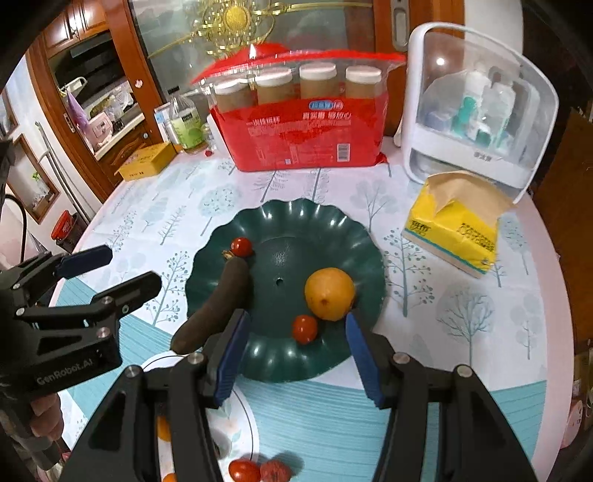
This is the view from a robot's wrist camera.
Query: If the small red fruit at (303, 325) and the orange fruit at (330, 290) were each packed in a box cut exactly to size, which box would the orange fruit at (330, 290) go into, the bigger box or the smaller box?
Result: the bigger box
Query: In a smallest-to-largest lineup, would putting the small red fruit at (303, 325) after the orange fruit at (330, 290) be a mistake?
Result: yes
